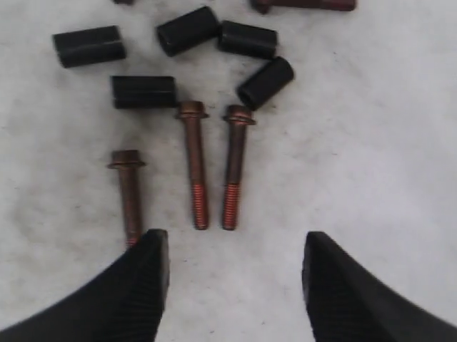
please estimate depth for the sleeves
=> It's 19.0 centimetres away.
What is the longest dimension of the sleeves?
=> It measures roughly 3.3 centimetres.
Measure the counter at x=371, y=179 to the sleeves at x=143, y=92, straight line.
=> My estimate is 16.0 centimetres.
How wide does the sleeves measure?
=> The sleeves: about 1.7 centimetres.
